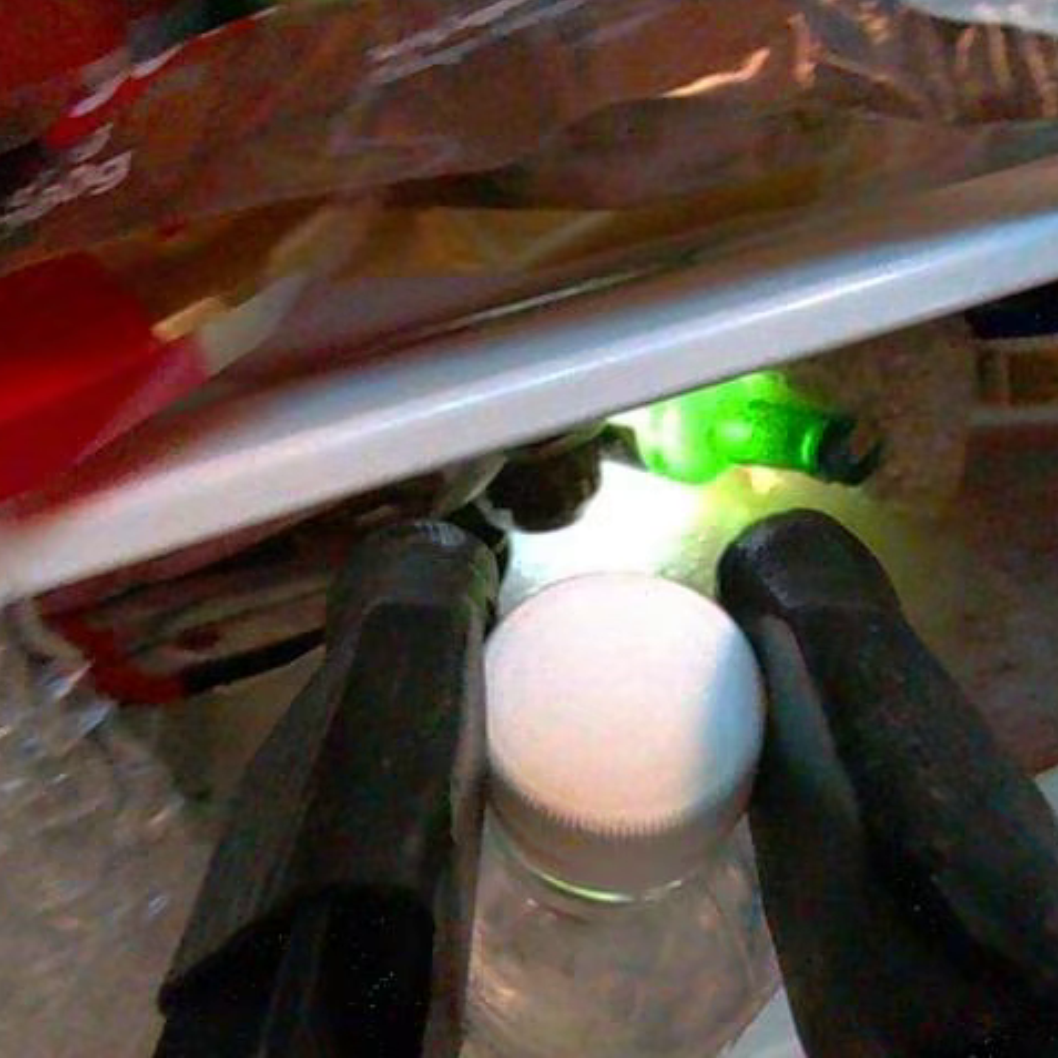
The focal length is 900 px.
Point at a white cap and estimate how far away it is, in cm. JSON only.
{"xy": [624, 697], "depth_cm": 7.7}
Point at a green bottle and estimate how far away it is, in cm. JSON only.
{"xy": [748, 420], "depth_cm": 41.2}
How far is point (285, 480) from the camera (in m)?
0.080
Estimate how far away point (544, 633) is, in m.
0.081
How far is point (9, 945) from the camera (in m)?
0.096
